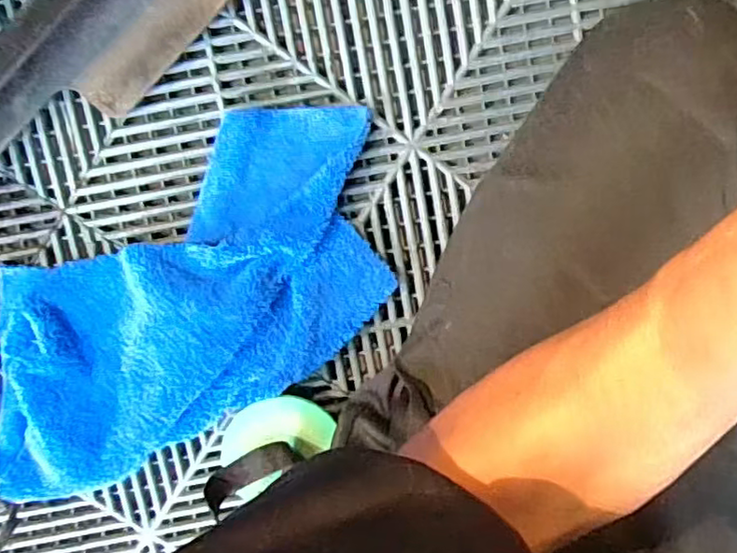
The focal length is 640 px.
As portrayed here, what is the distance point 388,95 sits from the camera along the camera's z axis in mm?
501

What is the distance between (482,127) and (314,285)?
18.2 centimetres

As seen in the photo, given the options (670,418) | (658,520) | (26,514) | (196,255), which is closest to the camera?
(670,418)

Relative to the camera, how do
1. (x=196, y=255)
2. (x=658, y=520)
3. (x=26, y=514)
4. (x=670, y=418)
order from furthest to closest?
1. (x=26, y=514)
2. (x=196, y=255)
3. (x=658, y=520)
4. (x=670, y=418)

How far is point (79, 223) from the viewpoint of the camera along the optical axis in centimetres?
51.6

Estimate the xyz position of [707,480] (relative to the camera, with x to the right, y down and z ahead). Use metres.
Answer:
(0.209, 0.126, 0.395)

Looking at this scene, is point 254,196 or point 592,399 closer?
point 592,399

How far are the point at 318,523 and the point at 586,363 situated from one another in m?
0.121

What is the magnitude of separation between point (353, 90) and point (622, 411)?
341 mm

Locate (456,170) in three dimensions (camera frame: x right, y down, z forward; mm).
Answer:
(70, -85, 512)

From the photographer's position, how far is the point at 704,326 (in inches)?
8.66

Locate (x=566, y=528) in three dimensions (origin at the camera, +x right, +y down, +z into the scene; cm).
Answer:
(8.7, 11.0, 28.0)

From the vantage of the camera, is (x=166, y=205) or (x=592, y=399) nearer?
(x=592, y=399)

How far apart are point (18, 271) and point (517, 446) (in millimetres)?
431

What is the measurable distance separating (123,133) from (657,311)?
16.62 inches

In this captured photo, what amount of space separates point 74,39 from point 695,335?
465 millimetres

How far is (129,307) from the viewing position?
1.660 ft

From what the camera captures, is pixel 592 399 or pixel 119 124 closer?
pixel 592 399

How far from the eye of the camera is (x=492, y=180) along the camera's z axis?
0.416m

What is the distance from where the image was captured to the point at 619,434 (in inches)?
9.85

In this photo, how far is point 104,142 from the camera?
506mm

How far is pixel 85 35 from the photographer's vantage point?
1.574 ft

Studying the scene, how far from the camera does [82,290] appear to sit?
51.0cm
